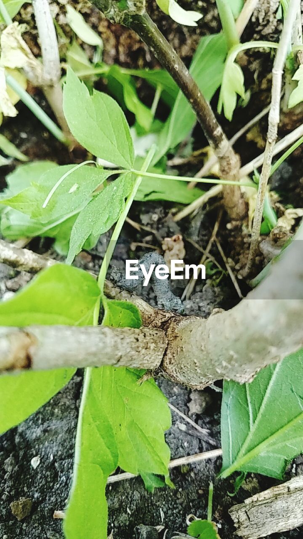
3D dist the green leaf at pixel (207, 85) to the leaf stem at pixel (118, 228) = 10.3cm.
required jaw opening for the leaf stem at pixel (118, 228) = 0.3cm.
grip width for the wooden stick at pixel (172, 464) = 0.3cm.
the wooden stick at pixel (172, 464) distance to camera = 27.7cm.
